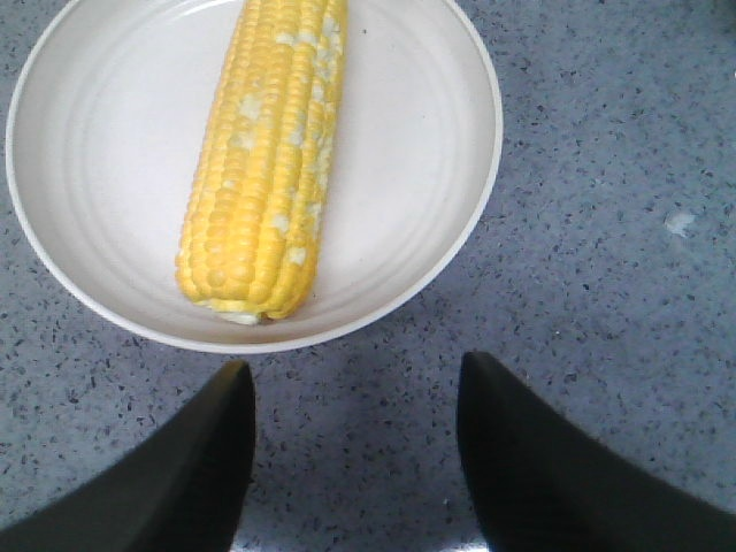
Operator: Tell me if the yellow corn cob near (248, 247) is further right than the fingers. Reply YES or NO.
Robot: NO
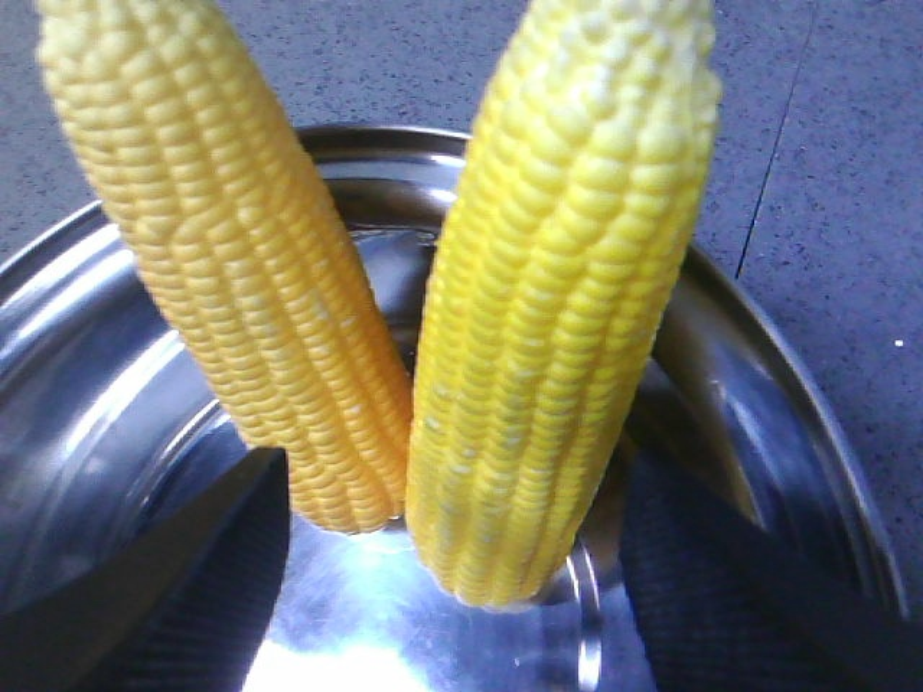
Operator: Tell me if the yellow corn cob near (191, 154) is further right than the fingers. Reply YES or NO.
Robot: NO
